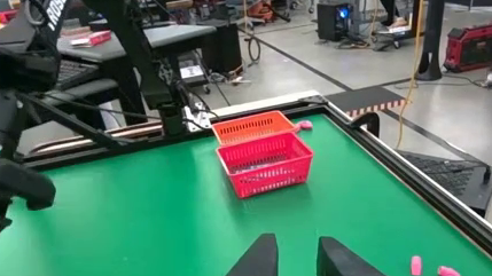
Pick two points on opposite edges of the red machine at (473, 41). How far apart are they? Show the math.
Real size ≈ 38.0 cm
Endpoints: (472, 27), (477, 68)
Size in the image = √((477 - 472)² + (68 - 27)²) = 41 px
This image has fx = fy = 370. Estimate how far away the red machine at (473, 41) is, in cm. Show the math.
Depth = focal length · real size / size in the image = 370 · 38.0 / 41 = 342.9 cm
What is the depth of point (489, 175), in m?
1.155
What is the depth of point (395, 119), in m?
2.717
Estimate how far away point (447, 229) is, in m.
0.521
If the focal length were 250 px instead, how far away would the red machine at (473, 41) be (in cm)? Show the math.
Depth = focal length · real size / size in the image = 250 · 38.0 / 41 = 231.7 cm
